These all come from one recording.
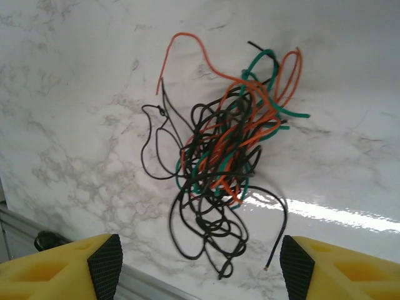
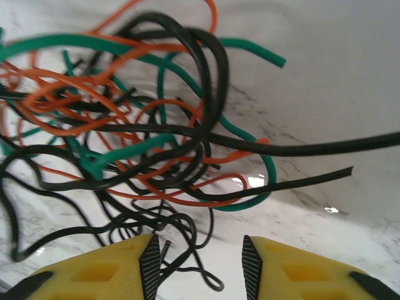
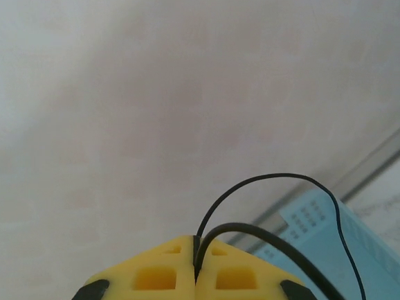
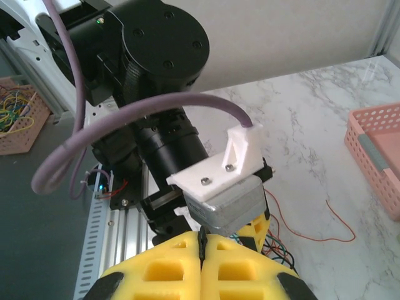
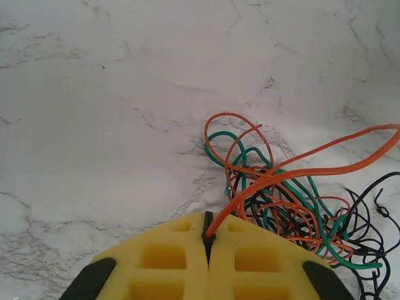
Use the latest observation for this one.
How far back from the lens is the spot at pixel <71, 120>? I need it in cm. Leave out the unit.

19.6

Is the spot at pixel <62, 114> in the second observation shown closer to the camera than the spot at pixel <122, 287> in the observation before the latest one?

No

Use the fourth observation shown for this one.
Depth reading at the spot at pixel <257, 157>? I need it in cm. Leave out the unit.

16.2

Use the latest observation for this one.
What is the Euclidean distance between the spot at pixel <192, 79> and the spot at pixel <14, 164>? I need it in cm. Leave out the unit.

13.5

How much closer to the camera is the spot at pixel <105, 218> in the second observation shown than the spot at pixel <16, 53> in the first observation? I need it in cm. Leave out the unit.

23.7

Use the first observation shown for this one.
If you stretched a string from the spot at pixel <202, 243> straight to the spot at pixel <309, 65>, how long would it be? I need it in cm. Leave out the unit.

20.5

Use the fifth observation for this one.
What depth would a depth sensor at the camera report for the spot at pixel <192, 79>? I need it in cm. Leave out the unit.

22.4

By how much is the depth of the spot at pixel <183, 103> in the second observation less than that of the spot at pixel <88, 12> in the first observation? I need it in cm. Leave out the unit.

18.6

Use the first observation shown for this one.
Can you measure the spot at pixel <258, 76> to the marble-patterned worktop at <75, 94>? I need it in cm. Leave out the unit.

25.9

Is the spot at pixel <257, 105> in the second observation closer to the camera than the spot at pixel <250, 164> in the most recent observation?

Yes

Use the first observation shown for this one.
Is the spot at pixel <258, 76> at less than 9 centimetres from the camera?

No

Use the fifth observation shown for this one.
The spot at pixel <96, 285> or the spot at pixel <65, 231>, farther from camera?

spot at pixel <65, 231>

